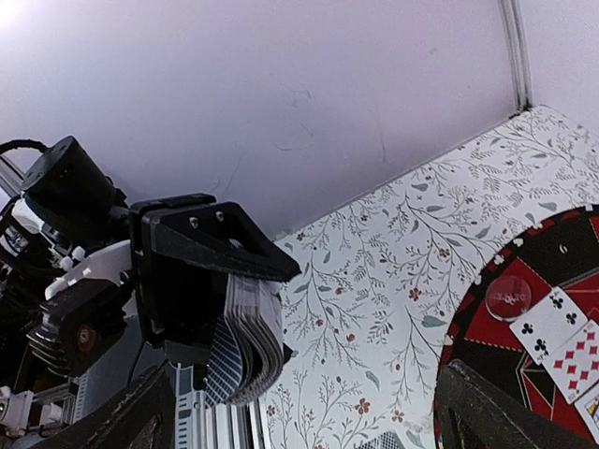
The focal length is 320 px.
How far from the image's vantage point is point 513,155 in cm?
46.8

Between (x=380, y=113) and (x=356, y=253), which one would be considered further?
(x=380, y=113)

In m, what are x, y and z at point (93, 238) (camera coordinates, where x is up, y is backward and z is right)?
(-0.011, -0.201, -0.153)

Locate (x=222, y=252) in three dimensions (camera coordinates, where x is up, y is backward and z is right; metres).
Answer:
(-0.015, -0.156, -0.039)

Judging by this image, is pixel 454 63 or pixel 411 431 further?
pixel 454 63

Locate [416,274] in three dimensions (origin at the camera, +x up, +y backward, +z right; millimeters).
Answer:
(-72, -425, 163)

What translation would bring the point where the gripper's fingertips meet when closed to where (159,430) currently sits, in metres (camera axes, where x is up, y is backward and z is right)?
(-0.015, 0.012, -0.047)

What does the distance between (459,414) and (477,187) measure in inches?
18.55

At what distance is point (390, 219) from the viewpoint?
0.515 metres

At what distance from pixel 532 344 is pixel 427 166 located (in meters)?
0.370

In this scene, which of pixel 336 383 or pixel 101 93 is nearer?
pixel 336 383

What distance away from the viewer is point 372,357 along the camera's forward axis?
1.224 ft

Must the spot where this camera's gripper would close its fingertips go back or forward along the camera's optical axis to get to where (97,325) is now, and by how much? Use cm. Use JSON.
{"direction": "forward", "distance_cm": 3.7}

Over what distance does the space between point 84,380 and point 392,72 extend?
0.962 m

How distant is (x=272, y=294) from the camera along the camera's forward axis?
158 mm

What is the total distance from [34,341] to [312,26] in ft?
1.701

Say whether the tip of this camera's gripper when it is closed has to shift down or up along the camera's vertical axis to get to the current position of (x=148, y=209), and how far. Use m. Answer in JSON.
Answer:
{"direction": "up", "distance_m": 0.061}

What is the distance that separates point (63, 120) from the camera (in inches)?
17.79

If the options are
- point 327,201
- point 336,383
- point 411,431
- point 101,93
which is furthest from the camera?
point 327,201

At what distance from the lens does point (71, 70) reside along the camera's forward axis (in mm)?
406

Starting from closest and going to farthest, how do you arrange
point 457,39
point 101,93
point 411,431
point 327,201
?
point 411,431, point 101,93, point 457,39, point 327,201

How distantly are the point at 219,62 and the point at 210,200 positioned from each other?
350 millimetres

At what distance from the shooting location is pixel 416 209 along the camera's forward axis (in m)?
0.501

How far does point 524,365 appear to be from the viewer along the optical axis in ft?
0.883

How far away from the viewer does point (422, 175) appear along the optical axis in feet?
1.795

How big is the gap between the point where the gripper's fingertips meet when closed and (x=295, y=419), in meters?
0.332

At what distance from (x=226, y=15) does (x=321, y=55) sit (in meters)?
0.168
